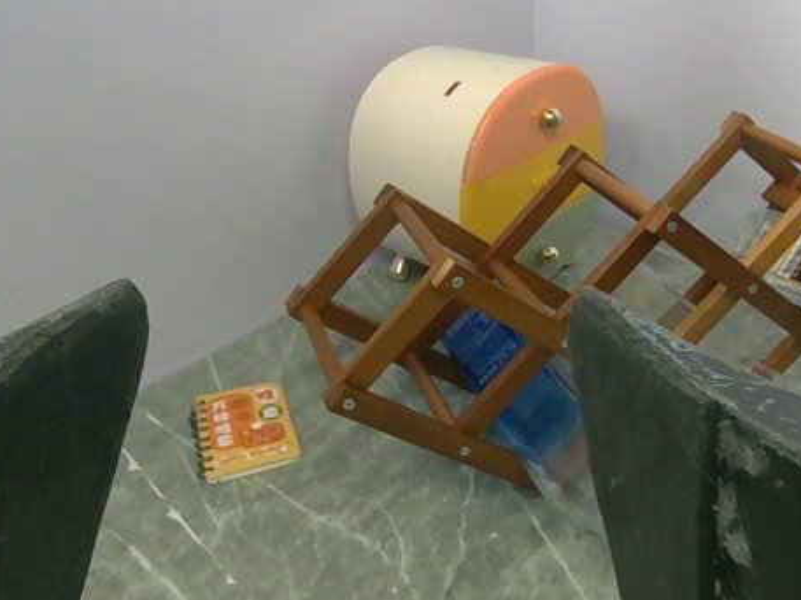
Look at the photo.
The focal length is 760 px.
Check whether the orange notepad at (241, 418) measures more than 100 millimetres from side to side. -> No.
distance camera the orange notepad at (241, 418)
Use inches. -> 26.7 inches or so.
